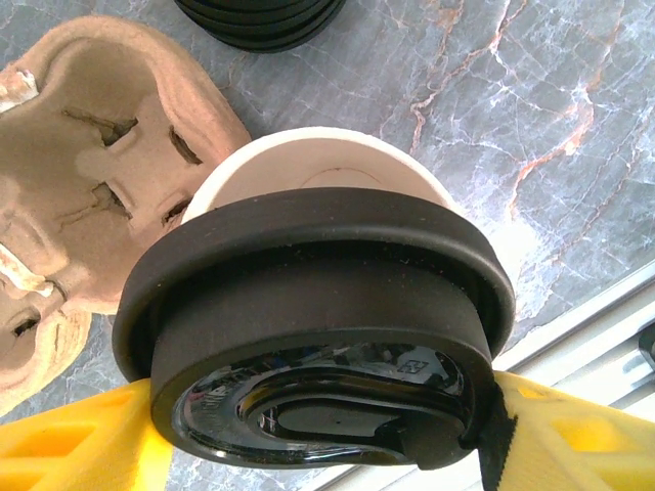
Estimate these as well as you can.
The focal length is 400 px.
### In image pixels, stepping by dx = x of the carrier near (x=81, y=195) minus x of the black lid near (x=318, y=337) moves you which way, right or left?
left

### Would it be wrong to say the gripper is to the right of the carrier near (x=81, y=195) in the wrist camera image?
no

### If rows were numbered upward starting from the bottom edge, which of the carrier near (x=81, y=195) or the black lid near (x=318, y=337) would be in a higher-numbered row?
the carrier

